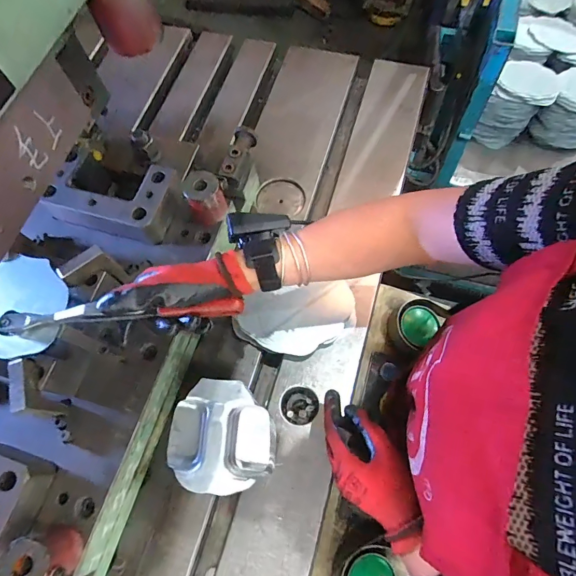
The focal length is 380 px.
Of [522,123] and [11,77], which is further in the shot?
[522,123]

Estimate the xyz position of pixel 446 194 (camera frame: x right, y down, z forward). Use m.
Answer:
(0.151, -0.089, 0.367)

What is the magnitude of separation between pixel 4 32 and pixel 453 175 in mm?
1021

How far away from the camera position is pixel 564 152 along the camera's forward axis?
1.005 meters

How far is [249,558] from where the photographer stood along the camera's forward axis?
46.8 centimetres

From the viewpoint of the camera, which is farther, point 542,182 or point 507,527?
point 542,182

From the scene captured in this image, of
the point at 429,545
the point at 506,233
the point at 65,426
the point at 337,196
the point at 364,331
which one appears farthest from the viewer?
the point at 337,196

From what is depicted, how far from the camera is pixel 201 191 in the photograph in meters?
0.508

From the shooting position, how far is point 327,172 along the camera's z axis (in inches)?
29.33

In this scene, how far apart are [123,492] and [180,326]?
0.751ft

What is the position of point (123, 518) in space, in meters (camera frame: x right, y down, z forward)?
(-0.201, 0.282, 0.461)

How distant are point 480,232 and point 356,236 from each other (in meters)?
0.115

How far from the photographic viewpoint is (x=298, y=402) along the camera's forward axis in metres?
0.573

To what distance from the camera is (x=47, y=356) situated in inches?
16.69

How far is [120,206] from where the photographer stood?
0.517 metres

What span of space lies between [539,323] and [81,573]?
0.509 m

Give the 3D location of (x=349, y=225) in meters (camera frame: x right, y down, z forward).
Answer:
(0.062, -0.062, 0.383)

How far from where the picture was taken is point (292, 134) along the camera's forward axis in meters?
0.739

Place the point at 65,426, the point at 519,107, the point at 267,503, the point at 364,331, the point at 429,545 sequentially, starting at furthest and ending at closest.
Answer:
1. the point at 519,107
2. the point at 364,331
3. the point at 267,503
4. the point at 65,426
5. the point at 429,545

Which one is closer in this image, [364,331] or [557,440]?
[557,440]

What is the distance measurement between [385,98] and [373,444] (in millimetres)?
653

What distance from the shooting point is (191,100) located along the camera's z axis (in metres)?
0.847

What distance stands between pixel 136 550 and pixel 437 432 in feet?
1.376
